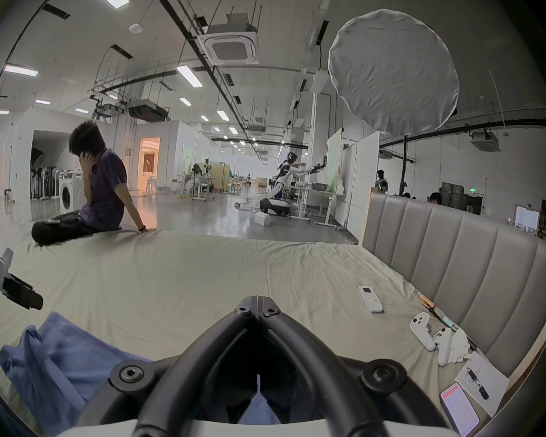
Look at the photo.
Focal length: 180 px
1. what depth is the spot at 334,144 at
(in inches)
159.7
2. Say the depth of the spot at 415,262. (in inches)
24.6
3. distance from the spot at 162,188 to the spot at 415,262? (in inches)
278.1
4. Depth estimate for the spot at 391,314, please. (in inches)
17.8
